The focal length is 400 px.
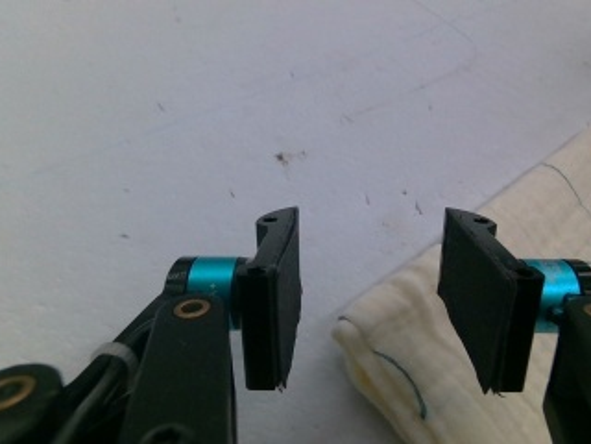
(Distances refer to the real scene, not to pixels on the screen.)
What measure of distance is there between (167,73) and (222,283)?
145 millimetres

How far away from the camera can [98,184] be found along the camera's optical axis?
149 mm

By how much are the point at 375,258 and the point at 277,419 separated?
0.203 feet

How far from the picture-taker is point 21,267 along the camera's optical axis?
12.8cm

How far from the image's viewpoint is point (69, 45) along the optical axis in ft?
0.642

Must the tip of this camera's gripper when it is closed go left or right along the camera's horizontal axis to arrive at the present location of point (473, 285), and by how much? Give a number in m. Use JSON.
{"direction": "right", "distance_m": 0.017}

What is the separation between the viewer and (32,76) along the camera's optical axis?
18.0cm

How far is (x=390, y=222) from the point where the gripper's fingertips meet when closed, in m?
0.043

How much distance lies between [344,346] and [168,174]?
0.091 metres

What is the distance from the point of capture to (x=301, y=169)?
164 millimetres

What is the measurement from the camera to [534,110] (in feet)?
0.685

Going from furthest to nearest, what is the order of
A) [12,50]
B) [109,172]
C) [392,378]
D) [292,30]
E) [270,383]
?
[292,30], [12,50], [109,172], [392,378], [270,383]

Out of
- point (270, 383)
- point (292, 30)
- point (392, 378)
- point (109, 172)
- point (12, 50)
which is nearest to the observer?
point (270, 383)

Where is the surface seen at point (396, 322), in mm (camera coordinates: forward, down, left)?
(116, 30, -30)

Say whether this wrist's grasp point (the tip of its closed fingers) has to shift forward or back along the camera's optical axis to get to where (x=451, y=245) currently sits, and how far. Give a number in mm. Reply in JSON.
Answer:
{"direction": "back", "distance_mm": 19}

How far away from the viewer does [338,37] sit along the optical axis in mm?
228

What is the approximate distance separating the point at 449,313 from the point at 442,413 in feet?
0.110

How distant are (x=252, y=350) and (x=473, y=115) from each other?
176 mm

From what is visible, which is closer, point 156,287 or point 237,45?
point 156,287

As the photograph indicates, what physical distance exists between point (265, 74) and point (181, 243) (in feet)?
0.337

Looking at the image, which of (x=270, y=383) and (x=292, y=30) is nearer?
(x=270, y=383)

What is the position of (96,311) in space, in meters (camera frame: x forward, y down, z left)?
(0.122, 0.026, 0.057)

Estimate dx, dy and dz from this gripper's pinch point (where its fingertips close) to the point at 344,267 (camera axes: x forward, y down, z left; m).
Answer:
(0.026, 0.008, 0.003)

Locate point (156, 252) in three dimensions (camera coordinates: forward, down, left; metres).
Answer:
(0.135, 0.010, 0.045)

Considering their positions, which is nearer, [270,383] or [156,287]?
[270,383]

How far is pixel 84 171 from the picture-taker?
152 mm

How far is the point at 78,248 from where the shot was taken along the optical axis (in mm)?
133
